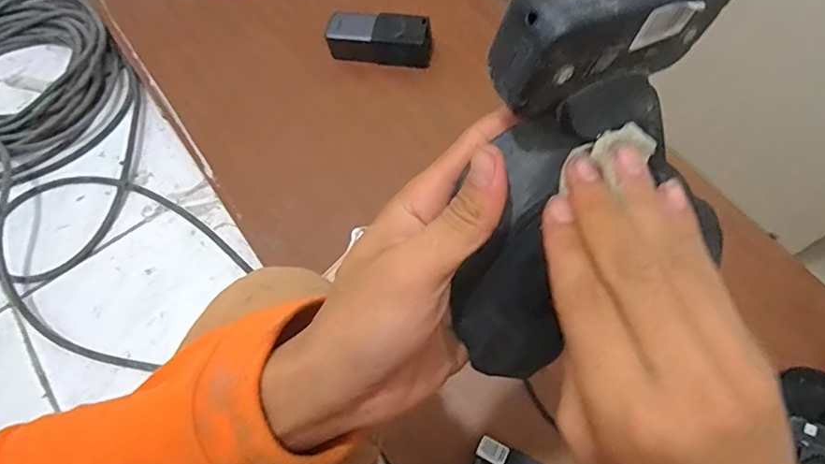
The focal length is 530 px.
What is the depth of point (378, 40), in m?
0.799
